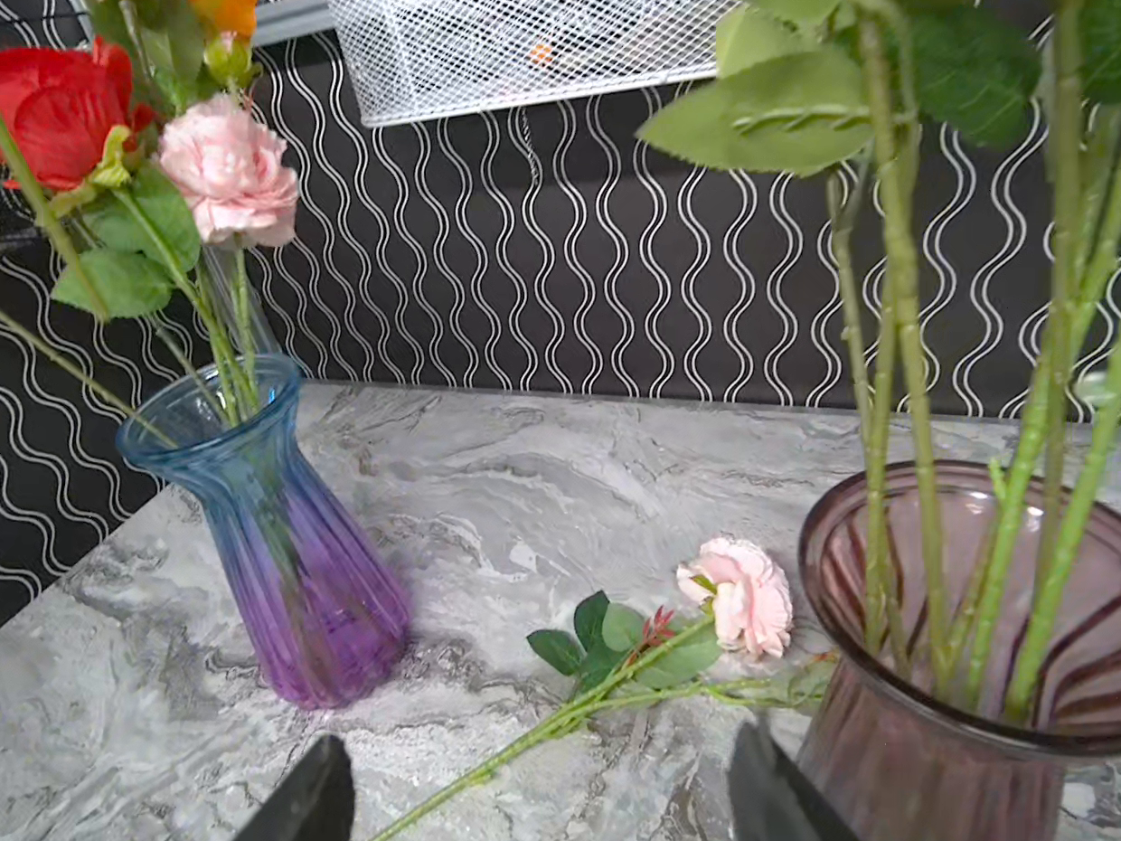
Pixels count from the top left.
Is the measured width of the pale pink flower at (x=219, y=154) above 5 inches?
No.
is the pale pink flower closer to the camera than the purple-brown ribbed vase at (x=942, y=783) or farther? one word please
farther
Which way, left or right, should the pale pink flower be dragged across the image to reach the purple-brown ribbed vase at (x=942, y=783)?
right
Which way, left or right, should the mauve vase at (x=321, y=602) be dragged across the image to reach the purple-brown ribbed vase at (x=942, y=783)?
right
In this photo, which way must the pale pink flower travel vertically to reach the mauve vase at (x=321, y=602): up or down?
down
